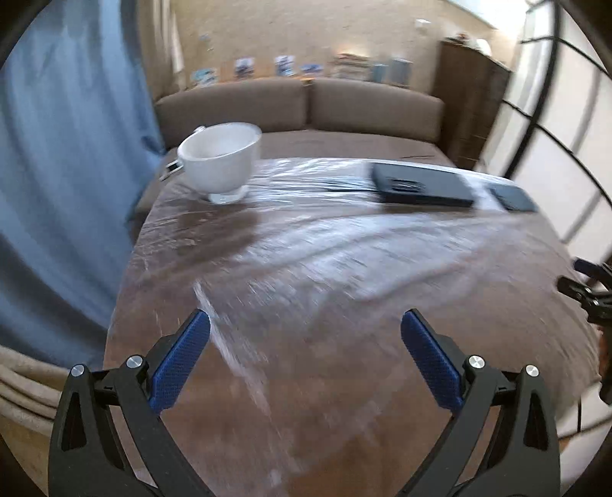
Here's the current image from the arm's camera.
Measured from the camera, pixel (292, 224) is 8.7 in away.
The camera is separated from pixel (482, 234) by 8.9 in.
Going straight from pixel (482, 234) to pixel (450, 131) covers 67.2 in.
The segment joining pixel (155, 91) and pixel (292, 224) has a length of 64.5 in.
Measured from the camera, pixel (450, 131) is 53.7 in away.
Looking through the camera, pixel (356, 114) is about 51.2 in away.
